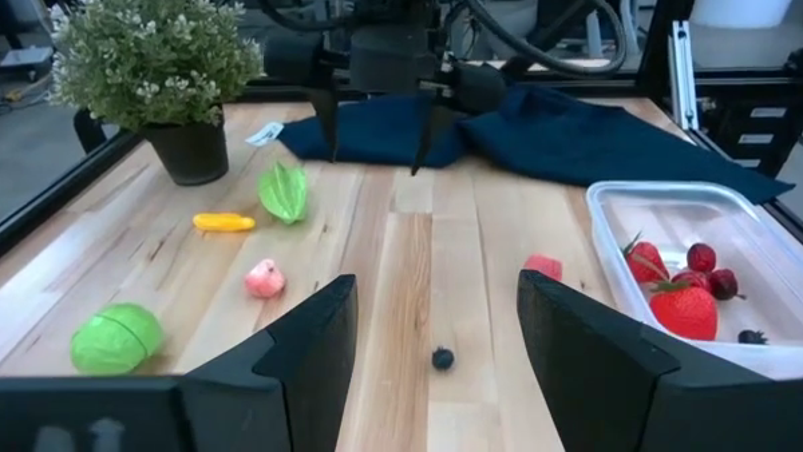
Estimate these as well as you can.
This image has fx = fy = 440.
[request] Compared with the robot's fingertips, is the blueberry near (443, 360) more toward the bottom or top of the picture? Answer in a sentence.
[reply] The blueberry near (443, 360) is nearer the bottom of the picture than the robot's fingertips.
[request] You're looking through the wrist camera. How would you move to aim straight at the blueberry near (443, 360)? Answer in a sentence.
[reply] For a straight-on approach to the blueberry near (443, 360), shift the end effector 2.2 cm right and 13.4 cm down.
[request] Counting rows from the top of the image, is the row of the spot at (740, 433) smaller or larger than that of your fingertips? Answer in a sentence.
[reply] The row number is larger for the spot at (740, 433).
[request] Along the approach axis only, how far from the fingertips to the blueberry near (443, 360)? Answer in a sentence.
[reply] Ignoring sideways offset, the blueberry near (443, 360) is ahead of the fingertips along the tool axis by 14.2 cm.
